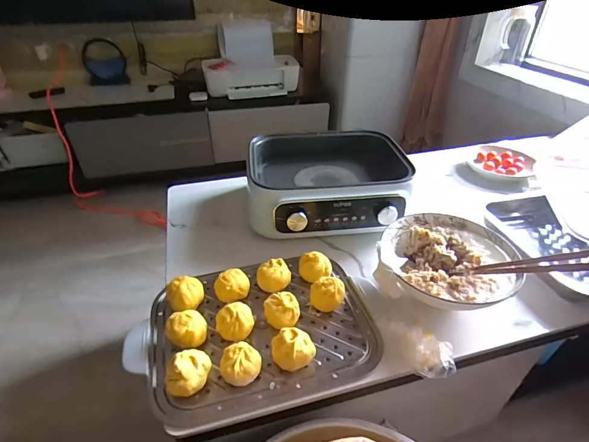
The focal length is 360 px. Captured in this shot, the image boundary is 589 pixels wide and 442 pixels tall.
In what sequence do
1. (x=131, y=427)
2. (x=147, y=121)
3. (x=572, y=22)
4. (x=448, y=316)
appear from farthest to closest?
(x=147, y=121), (x=572, y=22), (x=131, y=427), (x=448, y=316)

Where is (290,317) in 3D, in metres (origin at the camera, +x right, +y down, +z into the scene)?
(-0.006, 0.138, 0.510)

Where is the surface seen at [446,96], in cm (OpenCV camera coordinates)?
(67.4, -55.4, 157.9)

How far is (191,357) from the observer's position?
0.436 m

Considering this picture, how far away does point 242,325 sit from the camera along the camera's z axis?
1.604 feet

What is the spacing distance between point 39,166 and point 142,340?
153.5cm

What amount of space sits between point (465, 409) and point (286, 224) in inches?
18.30

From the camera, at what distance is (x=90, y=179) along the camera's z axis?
1.542 metres

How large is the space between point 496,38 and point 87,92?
1706 mm

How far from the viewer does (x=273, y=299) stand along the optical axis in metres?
0.515

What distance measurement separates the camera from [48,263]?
114.6 centimetres

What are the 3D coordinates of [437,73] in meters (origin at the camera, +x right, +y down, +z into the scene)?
(0.618, -0.634, 1.533)

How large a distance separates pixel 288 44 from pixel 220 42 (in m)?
0.331

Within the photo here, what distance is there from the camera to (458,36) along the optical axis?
1.437 meters

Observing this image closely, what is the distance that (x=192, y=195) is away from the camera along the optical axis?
80.2 centimetres

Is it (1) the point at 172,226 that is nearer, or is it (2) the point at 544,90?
(1) the point at 172,226

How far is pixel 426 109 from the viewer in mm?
1614

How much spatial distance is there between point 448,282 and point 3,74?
1956 mm

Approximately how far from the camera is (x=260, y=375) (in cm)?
46.0

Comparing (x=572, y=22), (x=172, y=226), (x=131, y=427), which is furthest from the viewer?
(x=572, y=22)

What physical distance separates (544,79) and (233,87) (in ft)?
3.834

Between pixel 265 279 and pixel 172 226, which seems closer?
pixel 265 279

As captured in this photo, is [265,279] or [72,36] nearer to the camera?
[265,279]
